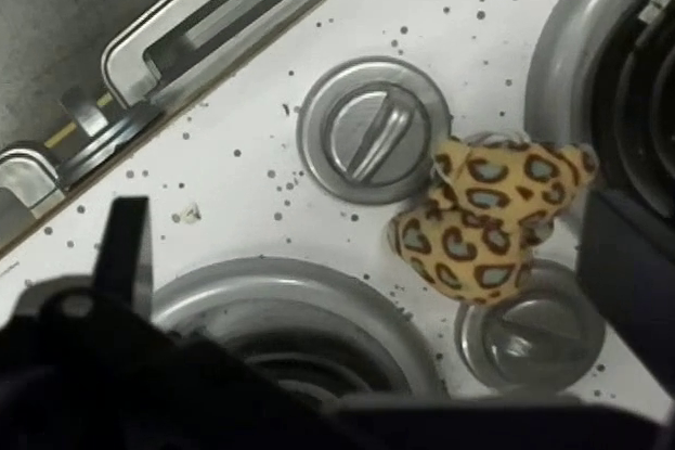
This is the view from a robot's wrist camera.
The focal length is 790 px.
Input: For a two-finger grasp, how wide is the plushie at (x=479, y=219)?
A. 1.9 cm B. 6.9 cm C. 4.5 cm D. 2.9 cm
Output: C
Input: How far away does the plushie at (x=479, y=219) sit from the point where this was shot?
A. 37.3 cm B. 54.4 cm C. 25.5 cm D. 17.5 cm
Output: C
